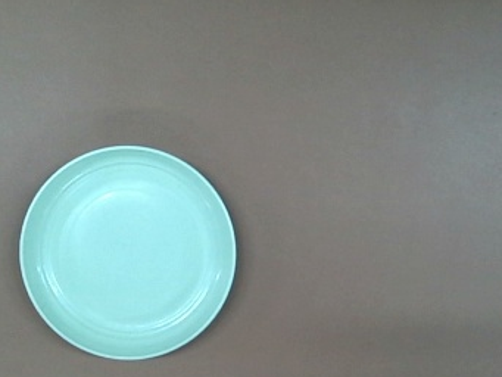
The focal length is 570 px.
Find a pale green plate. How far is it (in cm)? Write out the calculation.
Position in the image: (127, 234)
Edges: (21, 252), (234, 252)
Size in the image = 234 - 21 = 213 px
Actual size ≈ 19.8 cm
Distance = focal length · actual size / size in the image = 570 · 19.8 / 213 = 53.0 cm
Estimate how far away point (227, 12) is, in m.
0.53
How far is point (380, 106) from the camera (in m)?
0.55
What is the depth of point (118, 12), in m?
0.53
